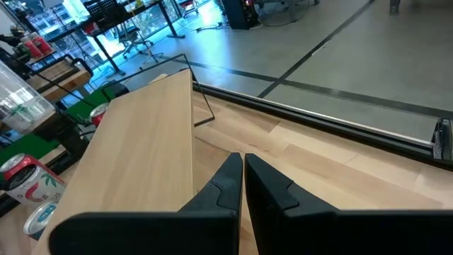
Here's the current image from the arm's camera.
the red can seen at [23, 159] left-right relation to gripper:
left
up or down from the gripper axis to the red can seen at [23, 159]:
down
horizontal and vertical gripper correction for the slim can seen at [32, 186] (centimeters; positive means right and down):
-29.4, +14.7
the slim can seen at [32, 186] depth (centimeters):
33.5
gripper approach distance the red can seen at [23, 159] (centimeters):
22.1
